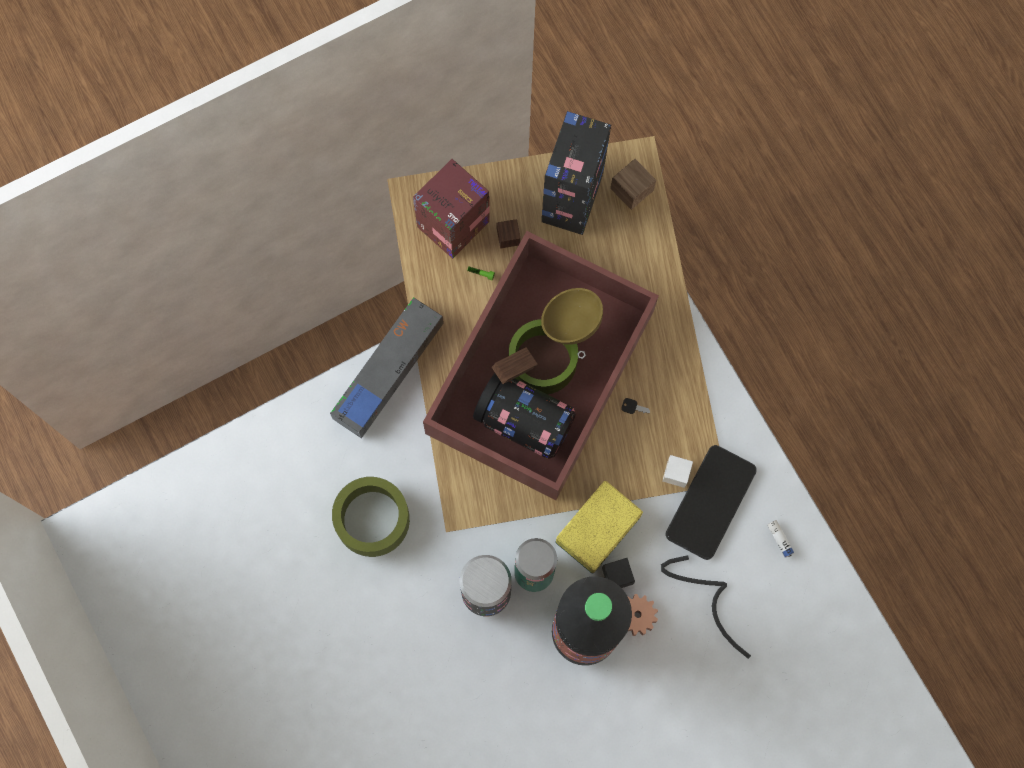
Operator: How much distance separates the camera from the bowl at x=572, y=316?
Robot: Roughly 2.18 metres.
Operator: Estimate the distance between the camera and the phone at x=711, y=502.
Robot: Roughly 2.17 metres.
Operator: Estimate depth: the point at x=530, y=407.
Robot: Roughly 2.13 metres.
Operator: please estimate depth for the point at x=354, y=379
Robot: Roughly 2.18 metres.
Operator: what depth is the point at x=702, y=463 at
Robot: Roughly 2.18 metres.
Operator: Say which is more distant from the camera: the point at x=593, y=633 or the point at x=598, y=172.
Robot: The point at x=598, y=172.
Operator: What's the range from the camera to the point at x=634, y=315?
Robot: Roughly 2.24 metres.
